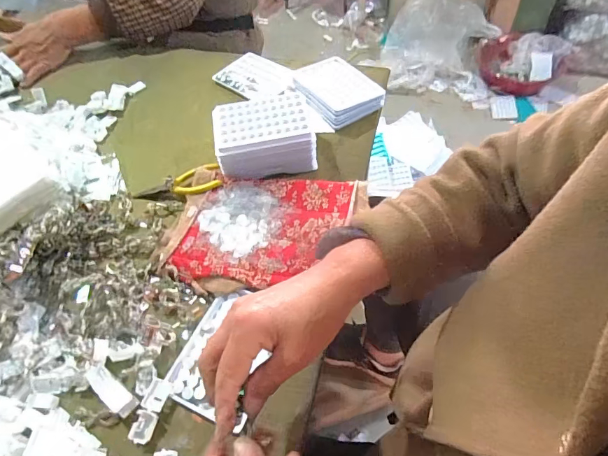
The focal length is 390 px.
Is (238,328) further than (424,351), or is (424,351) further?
(424,351)

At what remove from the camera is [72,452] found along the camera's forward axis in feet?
1.138

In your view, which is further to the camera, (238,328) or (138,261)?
(138,261)

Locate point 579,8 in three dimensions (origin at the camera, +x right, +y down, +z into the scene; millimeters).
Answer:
(1059, -844, 1509)

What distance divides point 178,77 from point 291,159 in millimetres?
335

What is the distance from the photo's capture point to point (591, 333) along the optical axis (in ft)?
0.647

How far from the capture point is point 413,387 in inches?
16.49

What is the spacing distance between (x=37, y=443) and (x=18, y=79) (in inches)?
25.23

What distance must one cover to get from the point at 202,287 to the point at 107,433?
0.530ft

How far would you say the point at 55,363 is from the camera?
404mm

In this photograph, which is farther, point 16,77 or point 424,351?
point 16,77

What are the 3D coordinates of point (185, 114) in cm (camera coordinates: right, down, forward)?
(-19.5, -18.8, 64.6)

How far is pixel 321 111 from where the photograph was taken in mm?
564

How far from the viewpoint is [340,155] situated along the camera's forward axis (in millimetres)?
562

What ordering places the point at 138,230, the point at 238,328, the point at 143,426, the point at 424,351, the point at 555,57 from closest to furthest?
1. the point at 238,328
2. the point at 143,426
3. the point at 424,351
4. the point at 138,230
5. the point at 555,57

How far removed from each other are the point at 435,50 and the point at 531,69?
1.317 feet

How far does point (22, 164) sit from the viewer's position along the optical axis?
54.2cm

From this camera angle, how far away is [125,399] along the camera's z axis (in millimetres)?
367

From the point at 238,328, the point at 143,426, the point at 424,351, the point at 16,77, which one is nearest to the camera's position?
the point at 238,328

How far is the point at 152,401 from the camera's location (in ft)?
1.223

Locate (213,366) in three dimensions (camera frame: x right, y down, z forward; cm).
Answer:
(-6.7, 10.2, 28.9)

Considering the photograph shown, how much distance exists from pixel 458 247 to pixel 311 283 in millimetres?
124

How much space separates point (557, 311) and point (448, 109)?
1561mm
